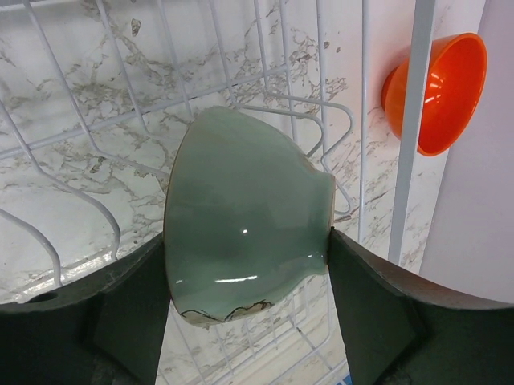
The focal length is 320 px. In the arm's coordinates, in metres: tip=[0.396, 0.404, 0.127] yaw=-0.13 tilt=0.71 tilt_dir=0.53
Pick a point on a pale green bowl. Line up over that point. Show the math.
Pale green bowl: pixel (249, 212)
Going straight down, the gripper lands at: (251, 237)
Offset right in the image: about -0.010 m
Offset up in the image: about 0.023 m
Image right, in the arm's axes = (cos(yaw), sin(yaw)) = (cos(-0.13), sin(-0.13)) = (0.992, -0.130)
Image up, in the arm's axes = (-sin(yaw), cos(yaw)) = (0.130, 0.992)
Move = offset right * image right + offset up * image up = -0.010 * (0.992, -0.130) + 0.023 * (0.130, 0.992) = (-0.007, 0.024) m
New position = tip + move = (0.396, 0.404) + (-0.007, 0.024) = (0.389, 0.428) m
Length of the move = sqrt((-0.007)^2 + 0.024^2) = 0.025 m
Lined up to begin with (within 0.02 m)? 0.025 >= 0.02, so no
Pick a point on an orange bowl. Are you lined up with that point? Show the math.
Orange bowl: pixel (458, 67)
Going straight down, the gripper lands at: (251, 237)
Offset right in the image: about 0.282 m
Offset up in the image: about 0.061 m
Image right, in the arm's axes = (cos(yaw), sin(yaw)) = (cos(-0.13), sin(-0.13)) = (0.992, -0.130)
Image up, in the arm's axes = (-sin(yaw), cos(yaw)) = (0.130, 0.992)
Move = offset right * image right + offset up * image up = 0.282 * (0.992, -0.130) + 0.061 * (0.130, 0.992) = (0.288, 0.024) m
New position = tip + move = (0.396, 0.404) + (0.288, 0.024) = (0.684, 0.428) m
Length of the move = sqrt(0.288^2 + 0.024^2) = 0.289 m
Lined up (within 0.02 m)? 0.289 >= 0.02, so no
